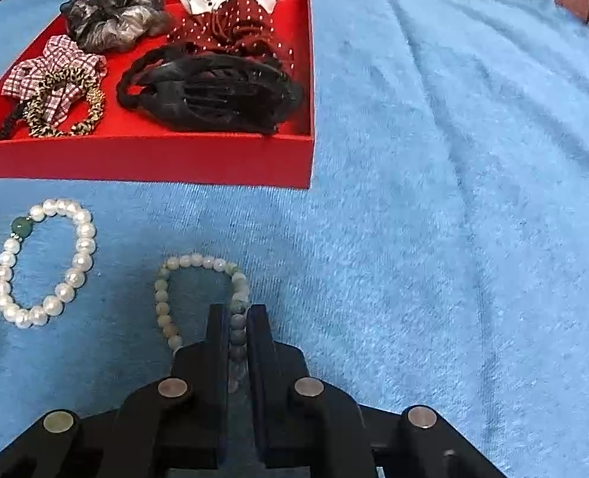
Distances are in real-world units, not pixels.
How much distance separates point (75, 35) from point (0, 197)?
153 millimetres

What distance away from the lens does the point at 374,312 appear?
154 millimetres

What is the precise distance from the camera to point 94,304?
0.489 feet

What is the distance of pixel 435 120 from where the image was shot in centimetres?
21.7

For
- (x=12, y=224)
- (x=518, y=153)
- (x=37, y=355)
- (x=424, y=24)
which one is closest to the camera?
(x=37, y=355)

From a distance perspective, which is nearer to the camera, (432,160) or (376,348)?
(376,348)

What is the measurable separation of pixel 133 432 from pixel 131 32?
28.9 cm

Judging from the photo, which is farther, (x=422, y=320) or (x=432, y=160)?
(x=432, y=160)

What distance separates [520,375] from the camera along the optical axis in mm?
136

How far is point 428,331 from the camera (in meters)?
0.149

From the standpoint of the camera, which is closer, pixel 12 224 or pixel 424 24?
pixel 12 224

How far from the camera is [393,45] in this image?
0.860 feet

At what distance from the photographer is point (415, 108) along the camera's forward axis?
0.222 metres

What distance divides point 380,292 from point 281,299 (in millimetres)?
44

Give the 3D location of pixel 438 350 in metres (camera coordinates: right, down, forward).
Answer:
(0.063, 0.048, 0.144)

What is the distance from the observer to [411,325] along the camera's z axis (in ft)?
0.494

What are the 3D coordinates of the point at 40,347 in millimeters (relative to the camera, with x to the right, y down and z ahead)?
(-114, 53, 134)

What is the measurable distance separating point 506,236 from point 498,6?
35.9 cm

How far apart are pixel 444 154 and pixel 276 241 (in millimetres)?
115

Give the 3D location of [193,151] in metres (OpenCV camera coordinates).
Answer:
(-0.047, -0.041, 0.165)

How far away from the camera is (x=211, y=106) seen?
0.183 metres

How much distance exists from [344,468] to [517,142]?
230 millimetres

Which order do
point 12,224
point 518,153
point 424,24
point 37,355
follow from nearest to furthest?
1. point 37,355
2. point 12,224
3. point 518,153
4. point 424,24
